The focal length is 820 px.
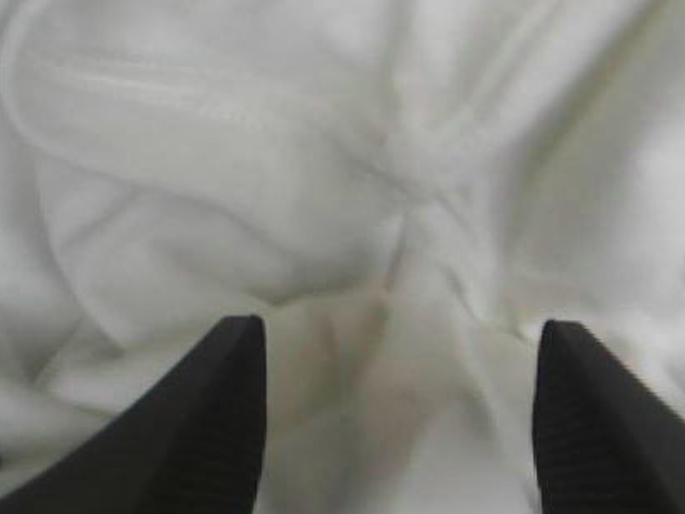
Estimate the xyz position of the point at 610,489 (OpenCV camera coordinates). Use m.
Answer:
(0.028, 0.024, 0.089)

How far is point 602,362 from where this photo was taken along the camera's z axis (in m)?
0.104

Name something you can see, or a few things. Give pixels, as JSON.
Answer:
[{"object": "T-shirt", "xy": [360, 52]}]

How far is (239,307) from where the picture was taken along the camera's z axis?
16.0 centimetres

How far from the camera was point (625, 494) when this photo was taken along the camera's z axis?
3.33 inches

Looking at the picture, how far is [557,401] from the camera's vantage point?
0.357 ft

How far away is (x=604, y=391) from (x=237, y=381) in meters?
0.044

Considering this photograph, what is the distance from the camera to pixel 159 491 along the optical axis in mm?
79

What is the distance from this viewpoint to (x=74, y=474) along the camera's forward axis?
0.082 metres

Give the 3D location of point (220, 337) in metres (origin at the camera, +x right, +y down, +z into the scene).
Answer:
(-0.016, 0.011, 0.113)

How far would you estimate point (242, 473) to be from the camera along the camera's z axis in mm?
112

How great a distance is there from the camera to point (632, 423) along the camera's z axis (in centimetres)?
9.0
